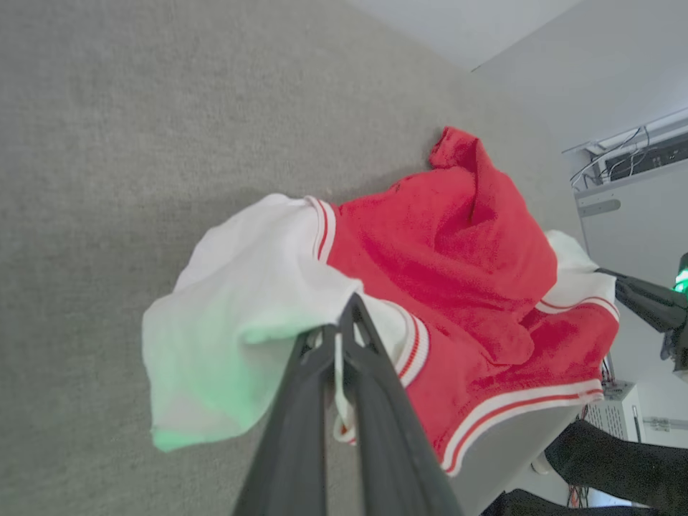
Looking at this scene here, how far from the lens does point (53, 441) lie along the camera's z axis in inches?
5.32

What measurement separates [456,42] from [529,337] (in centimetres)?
55.3

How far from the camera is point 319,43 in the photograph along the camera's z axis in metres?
0.273

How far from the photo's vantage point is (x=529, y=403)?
0.245 metres

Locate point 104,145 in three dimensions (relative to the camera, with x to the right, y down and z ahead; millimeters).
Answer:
(-114, -53, 162)

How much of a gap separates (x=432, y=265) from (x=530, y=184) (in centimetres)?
32.7

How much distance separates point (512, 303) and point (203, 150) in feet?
0.800

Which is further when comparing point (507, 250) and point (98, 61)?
point (507, 250)

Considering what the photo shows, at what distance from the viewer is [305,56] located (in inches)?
10.22

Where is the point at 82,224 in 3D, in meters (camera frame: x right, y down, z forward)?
(-0.116, -0.015, 0.151)

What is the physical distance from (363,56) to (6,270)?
0.964ft

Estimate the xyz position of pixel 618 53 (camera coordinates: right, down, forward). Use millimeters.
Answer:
(634, -472, 782)

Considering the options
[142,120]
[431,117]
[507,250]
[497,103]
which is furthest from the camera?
[497,103]

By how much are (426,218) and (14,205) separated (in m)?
0.237

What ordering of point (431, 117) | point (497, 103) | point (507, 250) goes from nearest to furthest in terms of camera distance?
point (507, 250) < point (431, 117) < point (497, 103)

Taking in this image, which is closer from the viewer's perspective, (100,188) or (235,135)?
(100,188)

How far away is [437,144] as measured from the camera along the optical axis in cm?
33.8

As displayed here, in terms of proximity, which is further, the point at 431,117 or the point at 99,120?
the point at 431,117

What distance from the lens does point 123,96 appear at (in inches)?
6.76

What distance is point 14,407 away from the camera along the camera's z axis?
129 mm

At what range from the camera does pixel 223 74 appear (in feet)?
0.694

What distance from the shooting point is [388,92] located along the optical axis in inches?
12.43

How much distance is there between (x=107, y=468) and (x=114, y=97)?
172 millimetres
